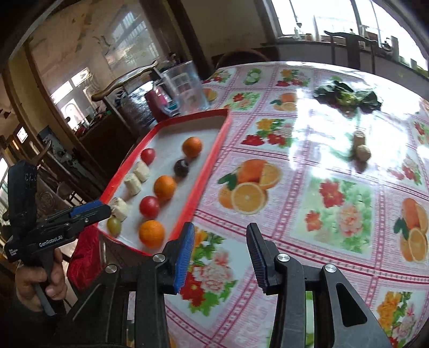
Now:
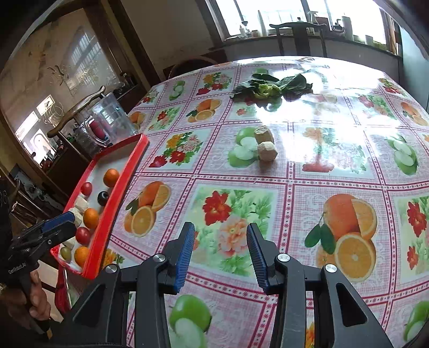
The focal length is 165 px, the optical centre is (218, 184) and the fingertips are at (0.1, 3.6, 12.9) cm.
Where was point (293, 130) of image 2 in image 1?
[376, 141]
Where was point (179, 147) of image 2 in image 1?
[275, 131]
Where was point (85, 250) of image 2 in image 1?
[158, 225]
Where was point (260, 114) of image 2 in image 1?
[343, 118]
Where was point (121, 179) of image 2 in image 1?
[215, 149]
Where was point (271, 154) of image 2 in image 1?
[368, 156]
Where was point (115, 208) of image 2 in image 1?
[206, 179]
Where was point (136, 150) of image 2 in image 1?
[226, 123]
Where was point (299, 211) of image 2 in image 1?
[388, 205]
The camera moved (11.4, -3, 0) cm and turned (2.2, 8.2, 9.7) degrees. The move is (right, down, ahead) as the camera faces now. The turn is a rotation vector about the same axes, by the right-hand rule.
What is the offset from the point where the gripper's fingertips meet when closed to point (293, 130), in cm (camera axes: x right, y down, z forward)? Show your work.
Same point in image 1: (376, 141)
Lens distortion: too large to triangulate
Depth ≈ 22.0 cm
Right of the camera ≈ 11.2 cm
Down from the camera ≈ -8.0 cm
From the fingertips = (right, down, depth) − fingertips = (11.2, -8.0, 22.0) − (0.1, 3.6, 12.9) = (11.1, -11.6, 9.1) cm
If I closed now, would that point be between the fingertips? no
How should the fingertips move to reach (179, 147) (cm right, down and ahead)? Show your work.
Same point in image 1: (275, 131)
Lens distortion: too large to triangulate
Depth ≈ 28.3 cm
Right of the camera ≈ -6.9 cm
Down from the camera ≈ -6.6 cm
From the fingertips = (right, down, depth) − fingertips = (-6.9, -6.6, 28.3) − (0.1, 3.6, 12.9) = (-7.0, -10.2, 15.4) cm
If I closed now, would that point be between the fingertips? no
